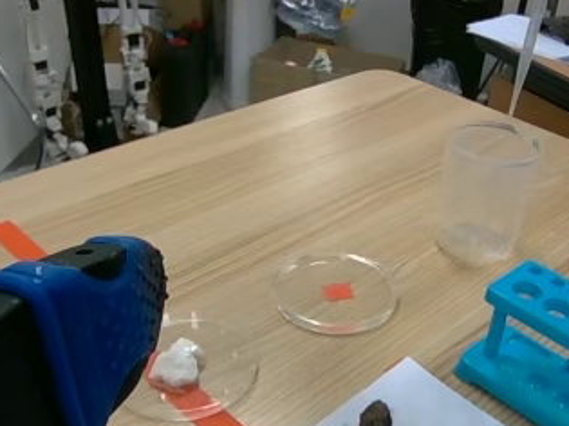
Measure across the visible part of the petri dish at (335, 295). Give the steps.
Actual size ~ 9.0 cm
Opposite edges: (275, 294), (396, 294)
Apparent size = 396 - 275 = 121 px
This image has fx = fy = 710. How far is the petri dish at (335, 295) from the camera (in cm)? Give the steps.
Distance = focal length * actual size / apparent size = 710 * 9.0 / 121 = 52.8 cm
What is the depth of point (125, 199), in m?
0.61
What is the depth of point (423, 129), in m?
0.78
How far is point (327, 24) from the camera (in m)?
2.41
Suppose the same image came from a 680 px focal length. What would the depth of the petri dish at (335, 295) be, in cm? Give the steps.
Distance = focal length * actual size / apparent size = 680 * 9.0 / 121 = 50.6 cm
